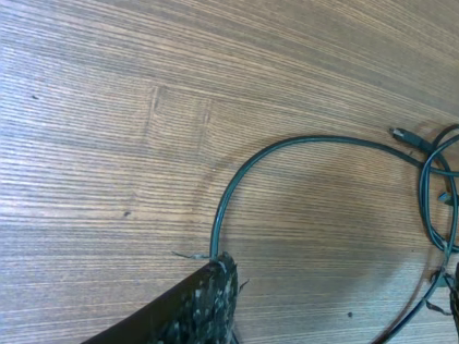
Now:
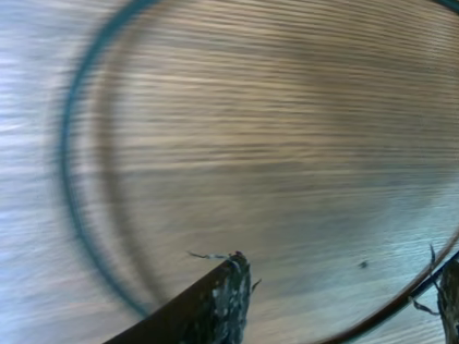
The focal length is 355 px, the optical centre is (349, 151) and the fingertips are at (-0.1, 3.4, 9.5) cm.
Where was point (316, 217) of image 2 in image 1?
[324, 276]
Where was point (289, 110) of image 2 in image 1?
[315, 210]
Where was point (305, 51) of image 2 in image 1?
[326, 179]
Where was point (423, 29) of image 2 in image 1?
[387, 168]
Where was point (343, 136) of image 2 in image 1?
[342, 227]
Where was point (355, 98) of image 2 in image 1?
[349, 205]
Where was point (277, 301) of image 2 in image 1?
[295, 333]
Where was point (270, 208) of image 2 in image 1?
[299, 268]
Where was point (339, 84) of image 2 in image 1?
[341, 197]
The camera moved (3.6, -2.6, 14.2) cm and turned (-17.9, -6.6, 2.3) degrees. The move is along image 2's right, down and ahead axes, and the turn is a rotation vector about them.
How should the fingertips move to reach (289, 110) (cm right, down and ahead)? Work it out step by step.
Match in image 1: (315, 210)
Lens distortion: small
Without the rotation = (315, 210) rotated by (17.9, 6.6, -2.3) degrees = (356, 99)
Disparity in x = 356 - 289 = 67 px
Pixels from centre = 356 - 349 = 7 px
Depth = (focal length * move right - pixels from centre * move ahead) / disparity = (355 * 3.6 - 7 * 14.2) / 67 = (1278 - 99.4) / 67 = 1178.6 / 67 = 17.6 cm
Right of the camera = (x - centre x) * depth / focal length = (289 - 349) * 17.6 / 355 = -3.0 cm
Down from the camera = (y - centre y) * depth / focal length = (110 - 151) * 17.6 / 355 = -2.0 cm
From the fingertips = (right, down, depth) - fingertips = (-3.0, -2.0, 17.6) - (-0.1, 3.4, 9.5) = (-2.9, -5.4, 8.1) cm
Would closing now pinch that exact spot? no
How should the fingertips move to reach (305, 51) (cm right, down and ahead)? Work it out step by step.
Match in image 1: (326, 179)
Lens distortion: small
Without the rotation = (326, 179) rotated by (17.9, 6.6, -2.3) degrees = (366, 67)
Disparity in x = 366 - 305 = 61 px
Pixels from centre = 366 - 349 = 17 px
Depth = (focal length * move right - pixels from centre * move ahead) / disparity = (355 * 3.6 - 17 * 14.2) / 61 = (1278 - 241.4) / 61 = 1036.6 / 61 = 17.0 cm
Right of the camera = (x - centre x) * depth / focal length = (305 - 349) * 17.0 / 355 = -2.1 cm
Down from the camera = (y - centre y) * depth / focal length = (51 - 151) * 17.0 / 355 = -4.8 cm
From the fingertips = (right, down, depth) - fingertips = (-2.1, -4.8, 17.0) - (-0.1, 3.4, 9.5) = (-2.0, -8.2, 7.5) cm
Would closing now pinch that exact spot? no
